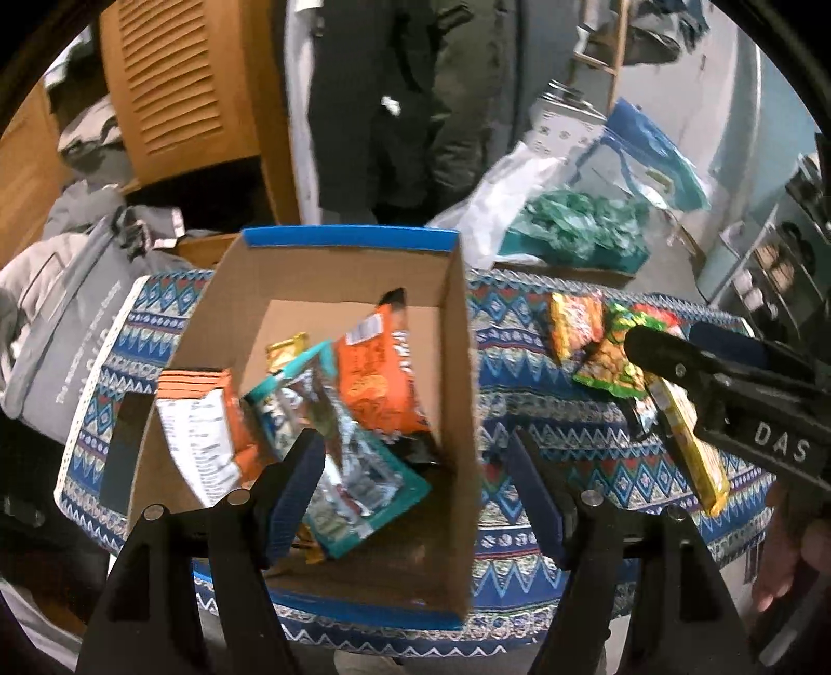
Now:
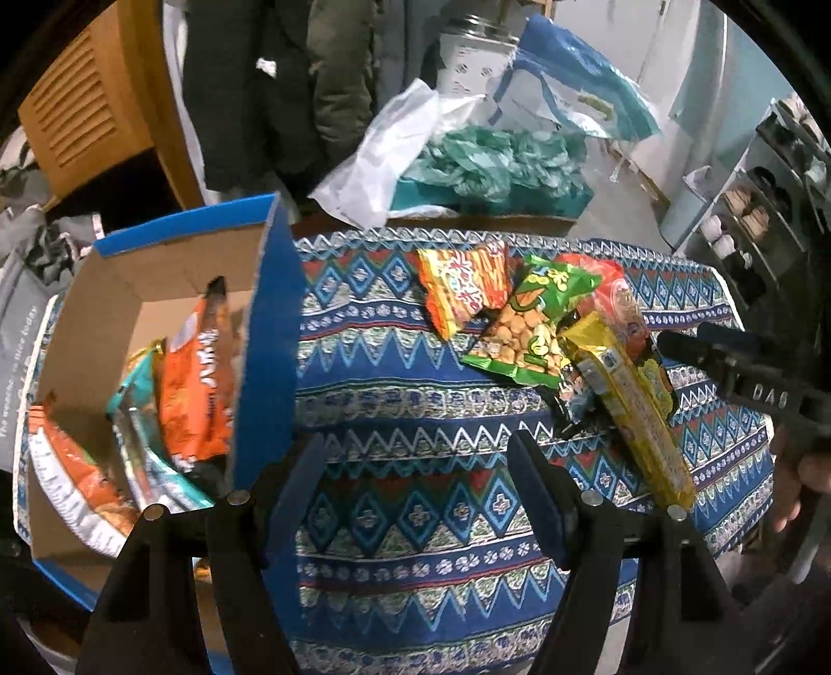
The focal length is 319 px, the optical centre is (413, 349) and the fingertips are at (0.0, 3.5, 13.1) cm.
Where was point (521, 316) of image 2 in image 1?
[618, 347]
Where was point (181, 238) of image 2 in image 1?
[351, 247]
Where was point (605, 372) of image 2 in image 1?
[668, 391]
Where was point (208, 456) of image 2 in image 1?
[410, 431]
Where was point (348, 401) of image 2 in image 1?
[497, 402]
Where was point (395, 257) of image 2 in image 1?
[520, 296]
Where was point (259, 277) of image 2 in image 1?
[459, 296]
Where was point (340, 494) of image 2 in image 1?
[492, 471]
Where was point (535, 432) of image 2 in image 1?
[618, 437]
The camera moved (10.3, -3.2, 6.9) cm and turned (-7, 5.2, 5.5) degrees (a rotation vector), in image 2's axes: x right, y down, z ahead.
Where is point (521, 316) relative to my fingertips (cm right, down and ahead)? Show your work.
In image 1: (618, 347)
Lens distortion: too large to triangulate
Depth by eye ~ 22.8 cm
Right of the camera ~ 8.1 cm
Down from the camera ~ -2.5 cm
Offset = (right, down, depth) - fingertips = (8.1, -2.5, 22.8) - (0.0, 3.5, 13.1) = (8.1, -6.0, 9.7) cm
Between the fingers? no
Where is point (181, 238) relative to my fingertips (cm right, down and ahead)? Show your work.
In image 1: (351, 247)
Lens distortion: too large to triangulate
Depth by eye ~ 20.6 cm
Right of the camera ~ -19.8 cm
Down from the camera ~ -9.5 cm
Offset = (right, down, depth) - fingertips = (-19.8, -9.5, 20.6) - (0.0, 3.5, 13.1) = (-19.8, -13.0, 7.5) cm
Between the fingers? no
